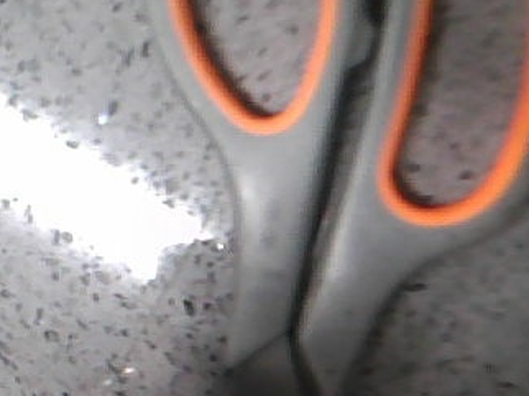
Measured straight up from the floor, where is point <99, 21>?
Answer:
approx. 0 mm
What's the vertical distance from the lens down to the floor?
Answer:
approx. 156 mm
